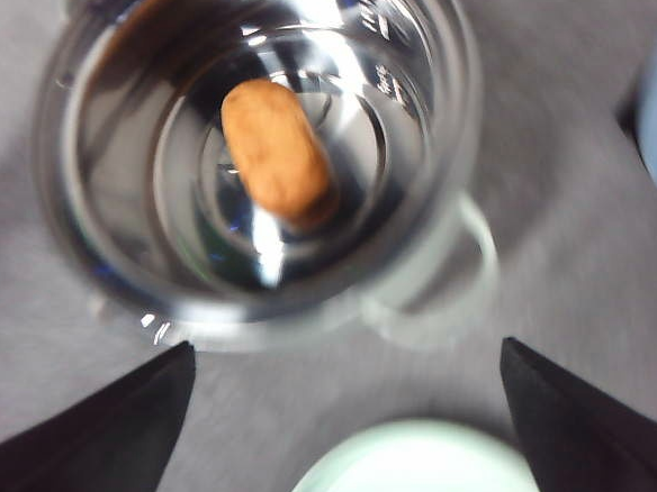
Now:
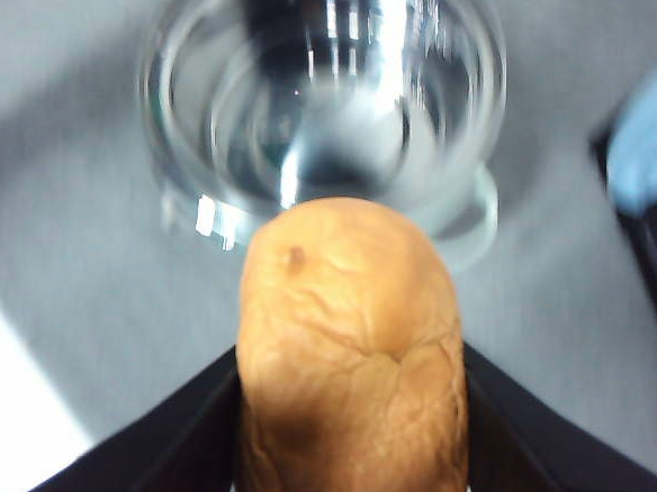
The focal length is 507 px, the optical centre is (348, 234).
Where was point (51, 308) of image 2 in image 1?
hidden
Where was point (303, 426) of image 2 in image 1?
moved
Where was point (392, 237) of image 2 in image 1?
moved
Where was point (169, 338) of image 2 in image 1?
hidden
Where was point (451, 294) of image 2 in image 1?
moved
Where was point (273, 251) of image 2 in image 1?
moved
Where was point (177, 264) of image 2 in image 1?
hidden
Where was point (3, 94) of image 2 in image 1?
out of view
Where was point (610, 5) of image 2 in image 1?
out of view
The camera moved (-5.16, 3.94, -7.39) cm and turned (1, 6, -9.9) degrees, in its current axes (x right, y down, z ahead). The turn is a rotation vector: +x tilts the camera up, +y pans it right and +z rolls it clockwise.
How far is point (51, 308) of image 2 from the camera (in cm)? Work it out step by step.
In image 1: hidden, so can't triangulate
Depth by eye ~ 42.8 cm
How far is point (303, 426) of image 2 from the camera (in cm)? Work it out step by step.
In image 1: it moved, so can't triangulate
Depth by eye ~ 9.0 cm
